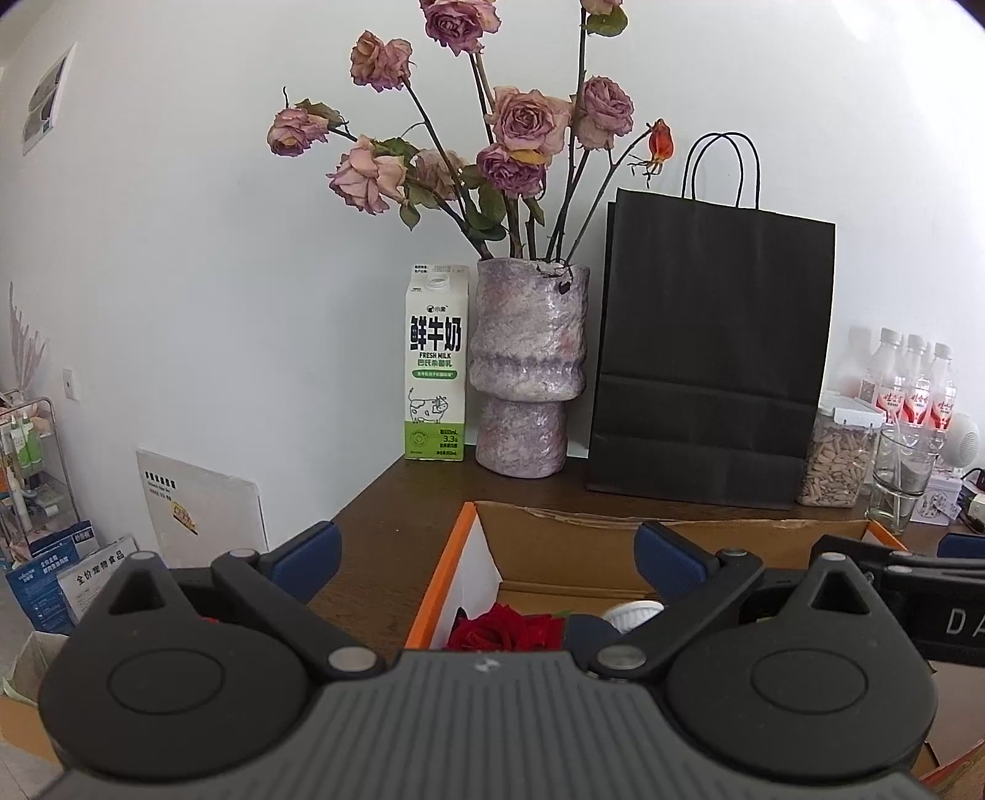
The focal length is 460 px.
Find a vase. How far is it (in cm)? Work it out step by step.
Position in the image: (528, 345)
Edges: (523, 477), (531, 262)
Size in pixels = √((531 − 523)² + (477 − 262)²) = 215 px
Real size ≈ 24.0 cm
Distance = focal length × real size ÷ size in pixels = 460 × 24.0 ÷ 215 = 51.3 cm
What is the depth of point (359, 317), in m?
0.65
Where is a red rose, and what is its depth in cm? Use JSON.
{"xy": [500, 629], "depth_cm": 17.7}
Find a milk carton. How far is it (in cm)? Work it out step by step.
Position in the image: (436, 328)
Edges: (432, 459), (438, 266)
Size in pixels = √((438 − 432)² + (459 − 266)²) = 193 px
Real size ≈ 23.2 cm
Distance = focal length × real size ÷ size in pixels = 460 × 23.2 ÷ 193 = 55.3 cm
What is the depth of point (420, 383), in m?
0.54
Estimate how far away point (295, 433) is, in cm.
72.7
